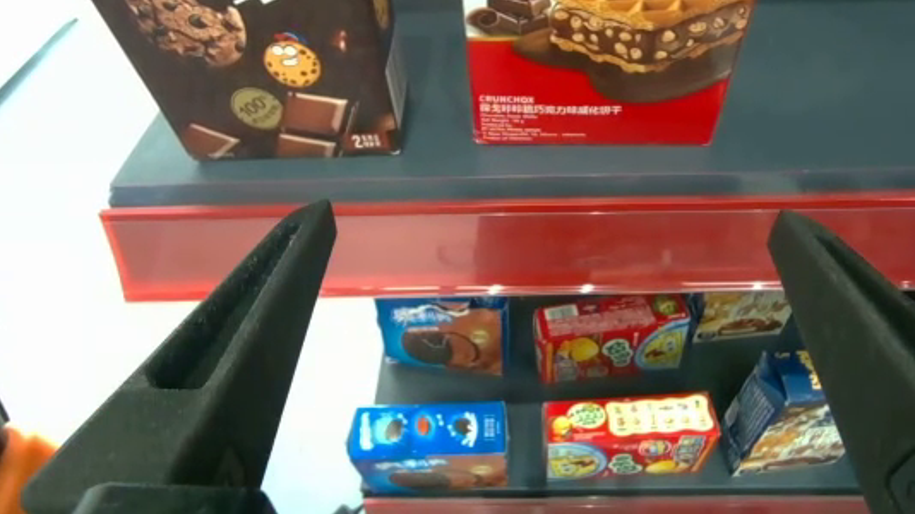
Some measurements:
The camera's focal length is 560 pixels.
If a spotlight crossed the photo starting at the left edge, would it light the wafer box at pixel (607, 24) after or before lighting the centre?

after

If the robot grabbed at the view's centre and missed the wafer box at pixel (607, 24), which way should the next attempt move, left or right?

right

